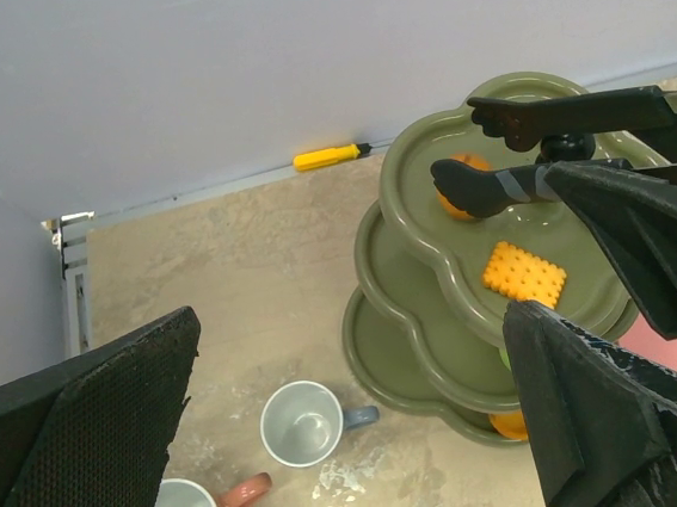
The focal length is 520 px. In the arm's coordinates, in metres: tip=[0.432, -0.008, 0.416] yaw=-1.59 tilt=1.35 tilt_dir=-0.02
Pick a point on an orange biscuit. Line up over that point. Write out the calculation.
Orange biscuit: at (521, 277)
Going straight down, the gripper lands at: (372, 455)
Gap right in the picture ≈ 0.092 m
Gap up in the picture ≈ 0.076 m
Picture right, in the arm's axes = (cos(yaw), sin(yaw)) = (cos(-1.59), sin(-1.59)) = (-0.019, -1.000)
Picture up, in the arm's axes = (-sin(yaw), cos(yaw)) = (1.000, -0.019)
Move = gap right × picture right + gap up × picture up = 0.092 × (-0.019, -1.000) + 0.076 × (1.000, -0.019) = (0.074, -0.093) m
Target = tip + move = (0.432, -0.008) + (0.074, -0.093) = (0.506, -0.101) m
Length of the move = √(0.074² + (-0.093)²) = 0.119 m
Lined up before moving (within 0.02 m)? 0.119 ≥ 0.02, so no
